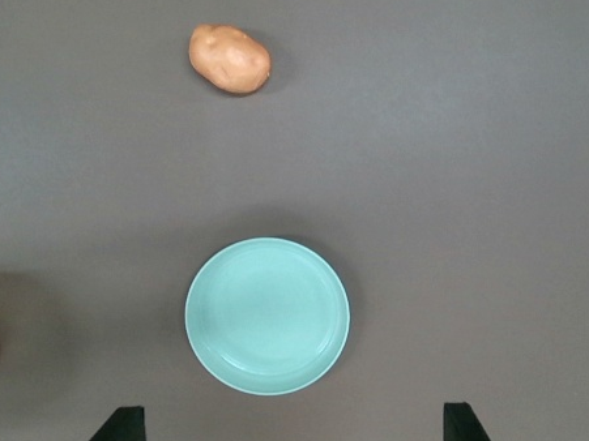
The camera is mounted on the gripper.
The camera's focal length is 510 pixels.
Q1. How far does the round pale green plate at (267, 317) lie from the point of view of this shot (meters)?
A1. roughly 0.628 meters

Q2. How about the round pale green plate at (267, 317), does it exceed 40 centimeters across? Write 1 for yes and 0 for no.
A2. 0

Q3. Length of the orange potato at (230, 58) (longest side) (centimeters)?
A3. roughly 9.4 centimeters

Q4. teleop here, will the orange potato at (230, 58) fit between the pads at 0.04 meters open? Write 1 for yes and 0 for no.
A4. 0

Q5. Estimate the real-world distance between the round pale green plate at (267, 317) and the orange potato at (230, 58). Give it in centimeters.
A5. roughly 31.0 centimeters

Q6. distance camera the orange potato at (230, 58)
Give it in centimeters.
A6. roughly 53.9 centimeters

